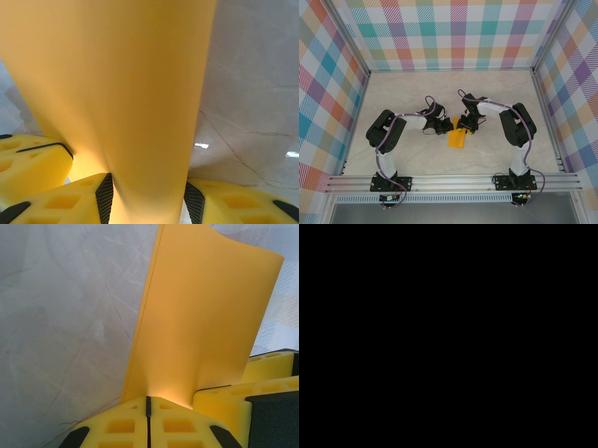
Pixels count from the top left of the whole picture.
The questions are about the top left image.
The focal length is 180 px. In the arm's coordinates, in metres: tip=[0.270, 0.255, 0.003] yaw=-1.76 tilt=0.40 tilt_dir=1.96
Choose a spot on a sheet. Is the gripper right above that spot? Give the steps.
Sheet: at (116, 93)
Going straight down, the gripper lands at: (150, 182)
Offset right in the picture ≈ -0.012 m
Offset up in the picture ≈ 0.050 m
Picture right, in the arm's axes = (cos(yaw), sin(yaw)) = (cos(-1.76), sin(-1.76)) = (-0.188, -0.982)
Picture up, in the arm's axes = (-sin(yaw), cos(yaw)) = (0.982, -0.188)
Move = offset right · picture right + offset up · picture up = -0.012 · (-0.188, -0.982) + 0.050 · (0.982, -0.188) = (0.051, 0.002) m
Target = tip + move = (0.270, 0.255) + (0.051, 0.002) = (0.321, 0.257) m
Length of the move = √(0.051² + 0.002²) = 0.051 m
Lined up (within 0.02 m)? 0.051 ≥ 0.02, so no
